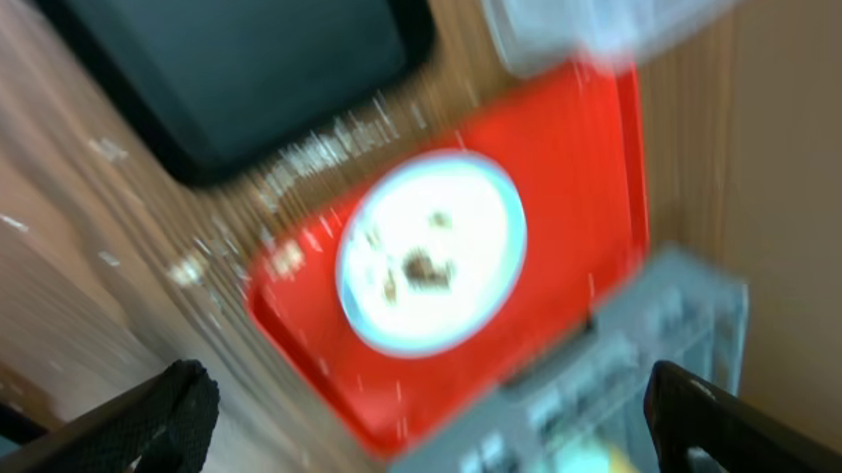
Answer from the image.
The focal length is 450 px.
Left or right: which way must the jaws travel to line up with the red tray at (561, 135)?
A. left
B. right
B
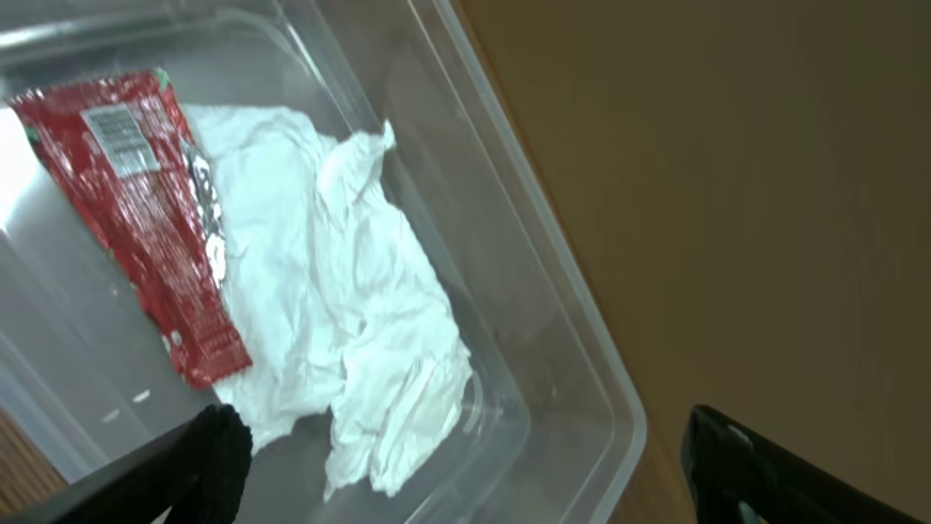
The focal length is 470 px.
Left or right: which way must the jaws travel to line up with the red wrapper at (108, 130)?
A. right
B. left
B
